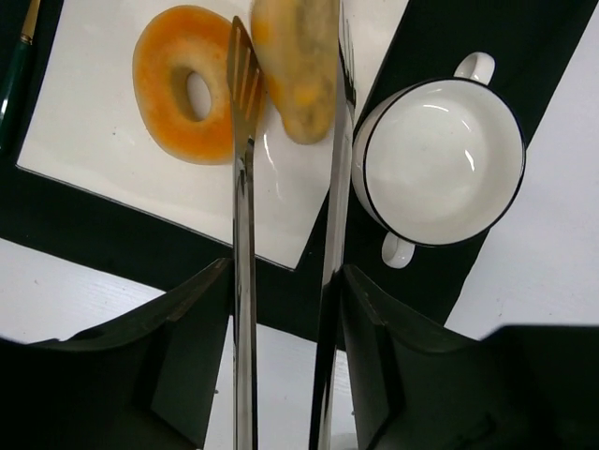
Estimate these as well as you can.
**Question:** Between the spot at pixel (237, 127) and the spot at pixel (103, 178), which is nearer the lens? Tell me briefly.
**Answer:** The spot at pixel (237, 127) is nearer.

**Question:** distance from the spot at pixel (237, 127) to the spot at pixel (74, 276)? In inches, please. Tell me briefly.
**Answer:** About 7.5 inches apart.

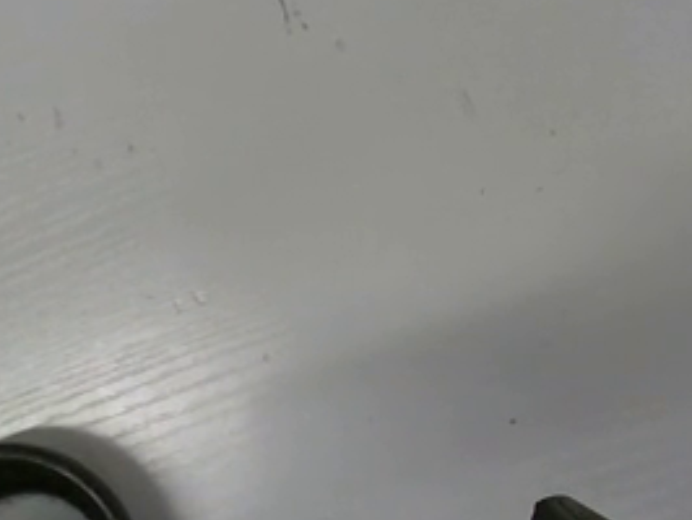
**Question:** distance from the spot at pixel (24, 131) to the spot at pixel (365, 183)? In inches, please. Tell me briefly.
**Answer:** About 3.9 inches apart.

